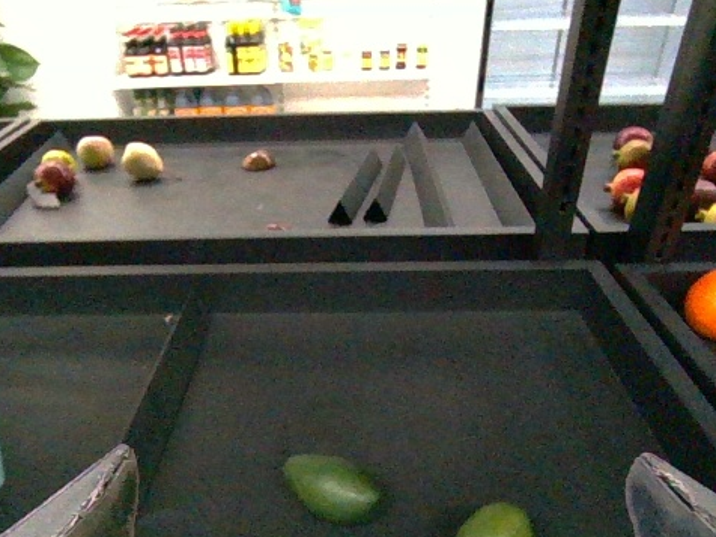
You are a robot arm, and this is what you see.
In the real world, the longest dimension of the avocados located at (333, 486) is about 93mm.
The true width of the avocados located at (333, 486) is 60mm.
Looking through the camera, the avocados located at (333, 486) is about 563mm away.
